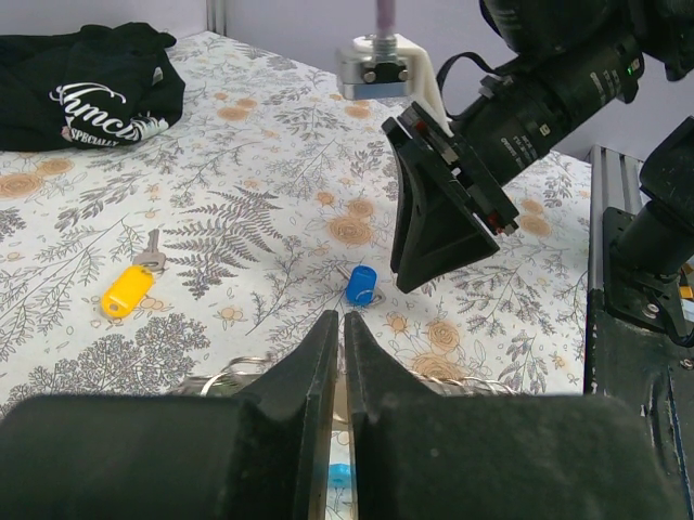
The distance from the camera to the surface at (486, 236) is 282 millimetres.
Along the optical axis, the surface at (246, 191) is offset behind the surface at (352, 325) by 310 millimetres.
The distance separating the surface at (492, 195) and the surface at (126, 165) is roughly 370 millimetres.
